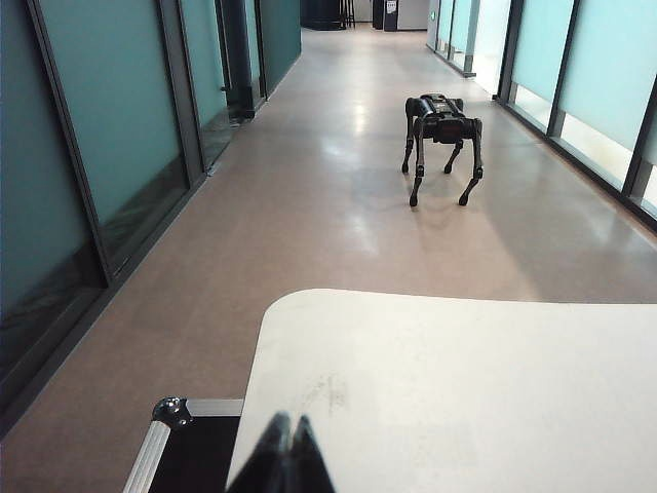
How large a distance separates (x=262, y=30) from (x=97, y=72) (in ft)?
10.19

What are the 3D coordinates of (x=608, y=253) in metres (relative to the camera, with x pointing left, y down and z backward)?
(-1.161, 0.023, -2.009)

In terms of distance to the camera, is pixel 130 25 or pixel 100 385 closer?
pixel 100 385

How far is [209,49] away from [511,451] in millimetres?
3619

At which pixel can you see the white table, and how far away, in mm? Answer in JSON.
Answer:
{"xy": [462, 390], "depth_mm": 317}

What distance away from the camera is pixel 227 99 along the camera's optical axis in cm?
401.7

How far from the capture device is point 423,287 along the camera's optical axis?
5.894ft

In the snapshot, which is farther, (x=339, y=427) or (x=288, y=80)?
(x=288, y=80)

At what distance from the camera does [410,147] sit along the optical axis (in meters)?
3.08

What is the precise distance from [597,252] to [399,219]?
0.88 m

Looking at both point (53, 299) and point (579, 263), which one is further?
point (579, 263)

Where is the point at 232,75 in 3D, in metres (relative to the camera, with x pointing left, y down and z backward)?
(0.902, -1.485, -4.031)

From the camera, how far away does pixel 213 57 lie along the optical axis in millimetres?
3430

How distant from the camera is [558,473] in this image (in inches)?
10.29

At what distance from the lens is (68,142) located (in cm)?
157.6

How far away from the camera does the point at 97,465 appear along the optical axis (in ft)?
3.67

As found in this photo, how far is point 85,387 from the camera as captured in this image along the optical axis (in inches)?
52.93

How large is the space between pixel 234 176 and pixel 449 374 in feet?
8.94
